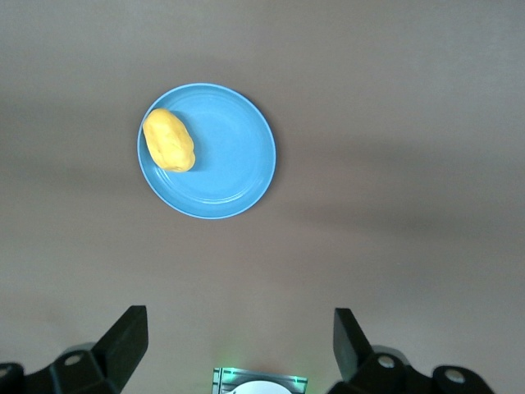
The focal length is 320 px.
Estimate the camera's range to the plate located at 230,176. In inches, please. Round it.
19 inches from the camera.
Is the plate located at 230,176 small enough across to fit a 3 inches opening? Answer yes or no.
No
